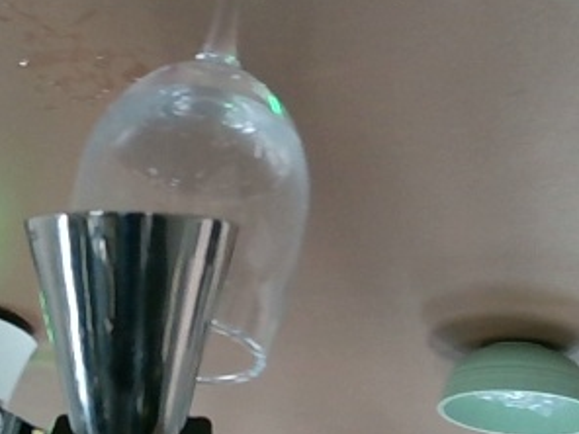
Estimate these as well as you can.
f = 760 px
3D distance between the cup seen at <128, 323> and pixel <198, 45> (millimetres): 290
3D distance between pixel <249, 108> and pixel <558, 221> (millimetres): 334
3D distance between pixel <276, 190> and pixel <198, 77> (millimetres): 45
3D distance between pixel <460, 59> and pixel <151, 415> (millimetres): 302
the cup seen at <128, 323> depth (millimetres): 129
